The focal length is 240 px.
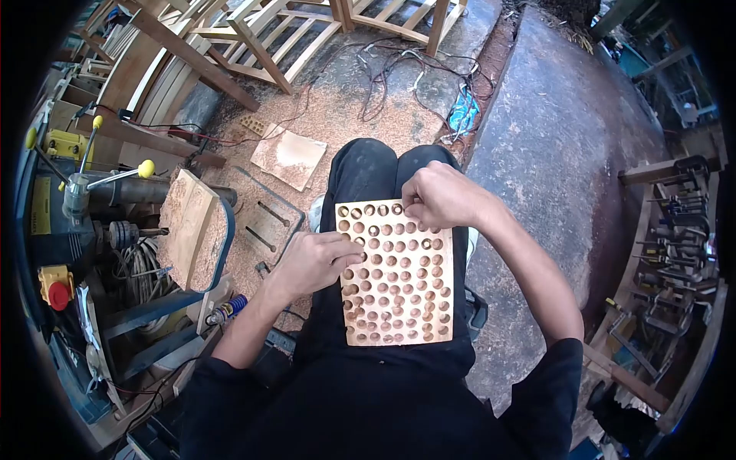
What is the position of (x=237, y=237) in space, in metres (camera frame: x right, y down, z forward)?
(-0.559, 0.054, 0.831)

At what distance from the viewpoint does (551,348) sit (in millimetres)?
225

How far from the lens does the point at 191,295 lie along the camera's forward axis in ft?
2.04

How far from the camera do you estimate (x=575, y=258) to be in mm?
743

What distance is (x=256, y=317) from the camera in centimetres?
28.0

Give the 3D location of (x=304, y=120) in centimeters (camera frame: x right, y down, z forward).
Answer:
(-28.7, -40.9, 83.9)

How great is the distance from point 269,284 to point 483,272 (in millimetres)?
748

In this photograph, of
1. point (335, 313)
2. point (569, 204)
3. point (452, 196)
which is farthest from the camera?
point (569, 204)

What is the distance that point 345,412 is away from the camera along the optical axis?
0.31 m

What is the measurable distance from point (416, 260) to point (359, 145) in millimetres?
210

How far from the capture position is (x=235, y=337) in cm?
27.5

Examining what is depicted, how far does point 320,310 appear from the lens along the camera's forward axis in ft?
1.27

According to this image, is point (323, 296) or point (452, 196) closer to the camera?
point (452, 196)

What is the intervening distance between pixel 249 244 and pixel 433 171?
2.615 ft

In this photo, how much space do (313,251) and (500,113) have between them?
91.4 centimetres

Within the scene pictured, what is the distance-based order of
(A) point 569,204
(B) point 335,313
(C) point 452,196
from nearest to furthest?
1. (C) point 452,196
2. (B) point 335,313
3. (A) point 569,204

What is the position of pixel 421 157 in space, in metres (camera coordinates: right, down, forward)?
(0.073, -0.110, 0.375)

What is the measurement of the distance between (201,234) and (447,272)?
49.2cm

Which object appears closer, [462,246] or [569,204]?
[462,246]

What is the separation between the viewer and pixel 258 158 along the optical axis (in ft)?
2.68

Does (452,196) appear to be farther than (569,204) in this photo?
No

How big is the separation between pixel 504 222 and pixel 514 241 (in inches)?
0.94

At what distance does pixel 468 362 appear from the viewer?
367mm
